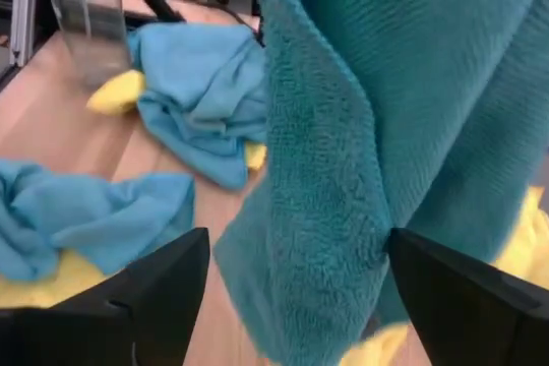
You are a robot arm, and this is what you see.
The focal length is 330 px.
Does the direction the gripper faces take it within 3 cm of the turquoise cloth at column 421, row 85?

no

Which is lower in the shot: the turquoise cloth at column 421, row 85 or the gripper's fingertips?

the gripper's fingertips

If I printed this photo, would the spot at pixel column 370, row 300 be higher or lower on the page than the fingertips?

lower

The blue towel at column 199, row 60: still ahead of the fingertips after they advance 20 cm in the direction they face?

yes

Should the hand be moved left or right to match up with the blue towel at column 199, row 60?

left

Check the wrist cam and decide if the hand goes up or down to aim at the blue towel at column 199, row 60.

up

